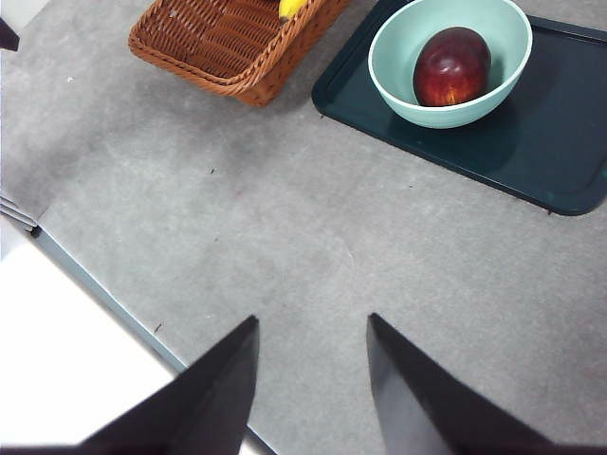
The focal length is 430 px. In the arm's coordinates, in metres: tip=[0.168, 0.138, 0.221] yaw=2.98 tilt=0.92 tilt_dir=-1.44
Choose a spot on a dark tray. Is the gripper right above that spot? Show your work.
Dark tray: pixel (538, 149)
Where the gripper would land: (412, 404)
Gap right in the image: about 0.116 m
Gap up in the image: about 0.179 m
Image right, in the arm's axes = (cos(yaw), sin(yaw)) = (cos(2.98), sin(2.98)) = (-0.987, 0.161)
Image up, in the arm's axes = (-sin(yaw), cos(yaw)) = (-0.161, -0.987)
Move = gap right * image right + gap up * image up = 0.116 * (-0.987, 0.161) + 0.179 * (-0.161, -0.987) = (-0.143, -0.158) m
Goal = tip + move = (0.168, 0.138) + (-0.143, -0.158) = (0.025, -0.020) m
Length of the move = sqrt((-0.143)^2 + (-0.158)^2) = 0.213 m
Lined up (within 0.02 m)? 0.213 >= 0.02, so no
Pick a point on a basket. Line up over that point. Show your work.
Basket: pixel (229, 46)
Where the gripper would land: (412, 404)
Gap right in the image: about -0.165 m
Gap up in the image: about 0.381 m
Image right, in the arm's axes = (cos(yaw), sin(yaw)) = (cos(2.98), sin(2.98)) = (-0.987, 0.161)
Image up, in the arm's axes = (-sin(yaw), cos(yaw)) = (-0.161, -0.987)
Move = gap right * image right + gap up * image up = -0.165 * (-0.987, 0.161) + 0.381 * (-0.161, -0.987) = (0.102, -0.403) m
Goal = tip + move = (0.168, 0.138) + (0.102, -0.403) = (0.270, -0.265) m
Length of the move = sqrt(0.102^2 + (-0.403)^2) = 0.416 m
Lined up to begin with (within 0.02 m)? 0.416 >= 0.02, so no
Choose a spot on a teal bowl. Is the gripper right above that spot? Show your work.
Teal bowl: pixel (496, 19)
Where the gripper would land: (412, 404)
Gap right in the image: about 0.101 m
Gap up in the image: about 0.274 m
Image right, in the arm's axes = (cos(yaw), sin(yaw)) = (cos(2.98), sin(2.98)) = (-0.987, 0.161)
Image up, in the arm's axes = (-sin(yaw), cos(yaw)) = (-0.161, -0.987)
Move = gap right * image right + gap up * image up = 0.101 * (-0.987, 0.161) + 0.274 * (-0.161, -0.987) = (-0.144, -0.254) m
Goal = tip + move = (0.168, 0.138) + (-0.144, -0.254) = (0.024, -0.116) m
Length of the move = sqrt((-0.144)^2 + (-0.254)^2) = 0.292 m
Lined up (within 0.02 m)? 0.292 >= 0.02, so no
